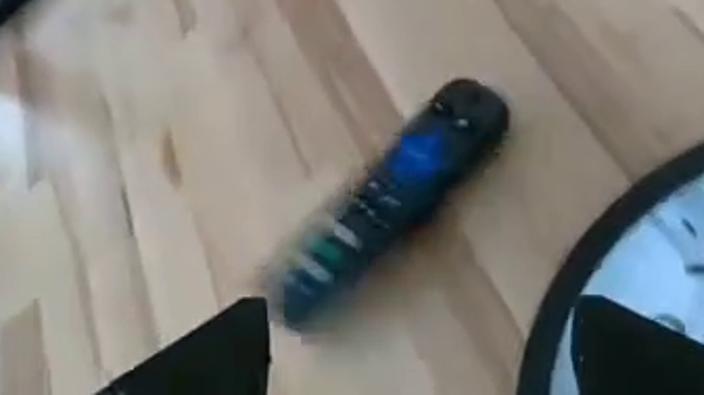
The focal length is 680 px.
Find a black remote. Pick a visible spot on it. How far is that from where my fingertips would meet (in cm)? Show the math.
Where the fingertips would meet: at (428, 326), depth ≈ 10.9 cm
Black remote: at (448, 138), depth ≈ 29.9 cm
Ahead = object depth − fingertip depth = 29.9 − 10.9 = 19.0 cm
Right of the fingertips ≈ 2.7 cm
Down from the fingertips ≈ -5.0 cm
Straight-line distance = √(ahead² + right² + down²) = √(19.0² + 2.7² + (-5.0)²) = 19.8 cm
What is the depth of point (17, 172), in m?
0.51
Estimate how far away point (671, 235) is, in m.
0.22
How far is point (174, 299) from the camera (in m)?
0.38
